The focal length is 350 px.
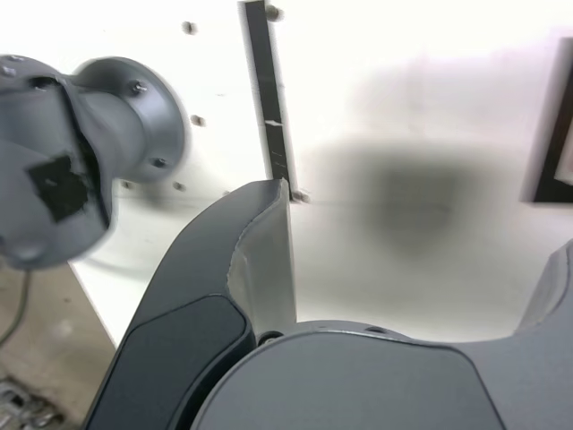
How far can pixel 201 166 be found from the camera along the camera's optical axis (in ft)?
0.995

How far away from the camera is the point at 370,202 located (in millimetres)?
281

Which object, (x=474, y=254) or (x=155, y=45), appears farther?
(x=474, y=254)

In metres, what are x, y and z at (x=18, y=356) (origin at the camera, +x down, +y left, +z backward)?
(0.949, 1.793, -2.340)

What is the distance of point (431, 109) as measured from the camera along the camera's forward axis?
232mm

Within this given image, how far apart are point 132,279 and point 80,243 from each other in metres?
0.204

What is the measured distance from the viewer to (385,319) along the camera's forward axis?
34.4 centimetres

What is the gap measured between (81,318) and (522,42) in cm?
216.9

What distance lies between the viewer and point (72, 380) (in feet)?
7.571

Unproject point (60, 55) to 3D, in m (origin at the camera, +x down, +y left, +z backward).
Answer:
(-0.131, 0.182, -0.282)

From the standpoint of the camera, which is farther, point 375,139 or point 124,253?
point 124,253

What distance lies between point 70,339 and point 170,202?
7.071 feet

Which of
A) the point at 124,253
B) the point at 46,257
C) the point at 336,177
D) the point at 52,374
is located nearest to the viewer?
the point at 46,257

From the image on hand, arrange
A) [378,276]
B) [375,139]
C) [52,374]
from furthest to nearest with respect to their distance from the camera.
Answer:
1. [52,374]
2. [378,276]
3. [375,139]

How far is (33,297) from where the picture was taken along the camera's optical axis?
1886mm

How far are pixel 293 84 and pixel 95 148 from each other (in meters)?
0.139

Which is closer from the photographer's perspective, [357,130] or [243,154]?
[357,130]

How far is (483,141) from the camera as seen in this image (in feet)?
0.770

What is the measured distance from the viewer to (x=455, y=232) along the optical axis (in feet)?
0.904

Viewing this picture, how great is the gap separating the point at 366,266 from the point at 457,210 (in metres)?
0.091

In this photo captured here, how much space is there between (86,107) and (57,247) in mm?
92

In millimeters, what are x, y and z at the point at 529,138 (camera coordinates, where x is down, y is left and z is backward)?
(-50, -161, -227)

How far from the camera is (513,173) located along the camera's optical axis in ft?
0.790
